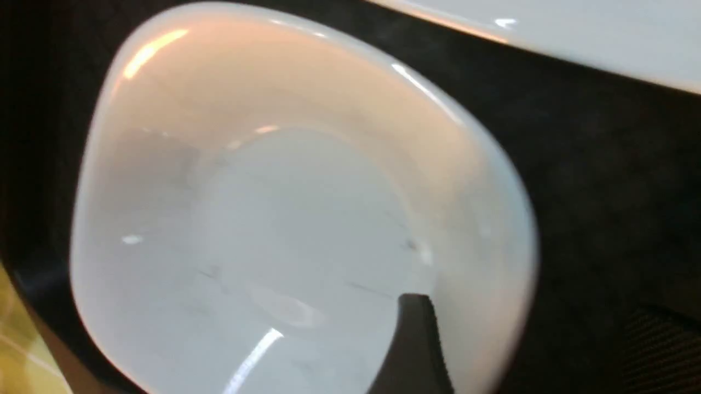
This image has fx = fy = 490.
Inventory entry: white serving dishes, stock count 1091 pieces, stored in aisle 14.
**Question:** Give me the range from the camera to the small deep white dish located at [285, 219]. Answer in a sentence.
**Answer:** The depth is 0.160 m.

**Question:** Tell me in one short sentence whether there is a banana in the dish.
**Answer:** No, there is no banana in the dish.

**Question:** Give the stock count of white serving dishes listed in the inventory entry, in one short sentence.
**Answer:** The stock count is 1091 pieces.

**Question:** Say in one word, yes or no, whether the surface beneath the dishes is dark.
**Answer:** Yes

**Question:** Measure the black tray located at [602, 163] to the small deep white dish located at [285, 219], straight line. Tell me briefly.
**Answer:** 0.094 m or so.

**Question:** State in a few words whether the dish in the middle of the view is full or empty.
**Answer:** It is empty.

